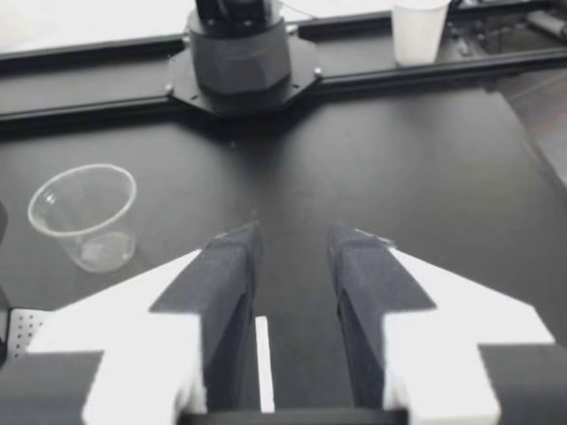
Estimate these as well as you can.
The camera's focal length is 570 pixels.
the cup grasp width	83 mm
